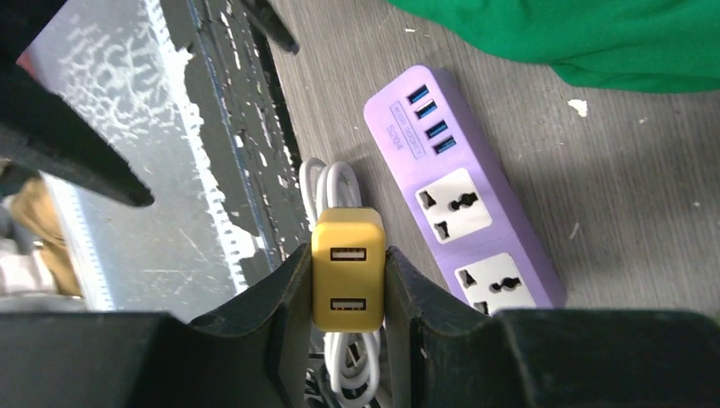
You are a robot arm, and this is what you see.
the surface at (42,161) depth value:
11.4 cm.
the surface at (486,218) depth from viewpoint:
19.1 cm.
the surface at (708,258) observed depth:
16.8 cm.
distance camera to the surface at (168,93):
37.3 cm.
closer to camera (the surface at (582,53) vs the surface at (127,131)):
The surface at (582,53).
